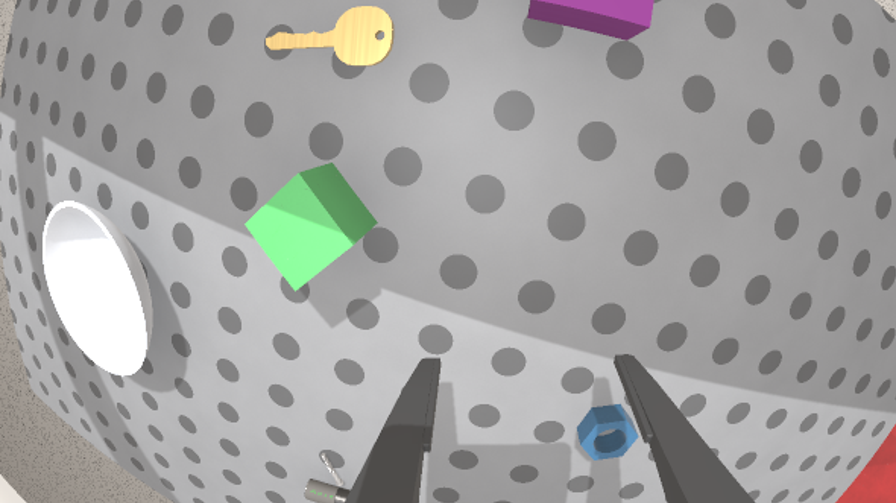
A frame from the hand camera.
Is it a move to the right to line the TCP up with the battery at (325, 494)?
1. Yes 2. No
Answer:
2
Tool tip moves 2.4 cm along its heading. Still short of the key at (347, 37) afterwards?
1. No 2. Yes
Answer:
2
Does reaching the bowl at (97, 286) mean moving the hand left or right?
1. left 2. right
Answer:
1
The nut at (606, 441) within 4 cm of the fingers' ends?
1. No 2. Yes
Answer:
1
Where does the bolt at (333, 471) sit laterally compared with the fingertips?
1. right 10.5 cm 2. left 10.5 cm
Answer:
2
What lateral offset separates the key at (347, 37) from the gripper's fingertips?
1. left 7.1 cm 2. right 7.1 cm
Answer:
1
